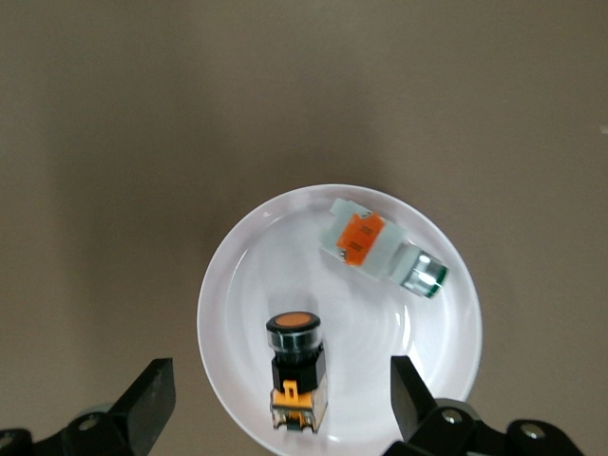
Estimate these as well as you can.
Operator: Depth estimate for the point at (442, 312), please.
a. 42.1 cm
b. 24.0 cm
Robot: b
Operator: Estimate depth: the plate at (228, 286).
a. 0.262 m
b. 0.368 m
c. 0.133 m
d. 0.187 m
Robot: a
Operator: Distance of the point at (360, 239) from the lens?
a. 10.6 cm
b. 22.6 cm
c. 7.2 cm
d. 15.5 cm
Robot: b
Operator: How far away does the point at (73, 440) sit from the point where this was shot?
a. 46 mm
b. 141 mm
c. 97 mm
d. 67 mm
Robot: c
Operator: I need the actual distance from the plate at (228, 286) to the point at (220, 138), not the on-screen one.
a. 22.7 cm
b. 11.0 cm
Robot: b
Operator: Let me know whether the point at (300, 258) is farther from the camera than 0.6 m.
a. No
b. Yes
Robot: a
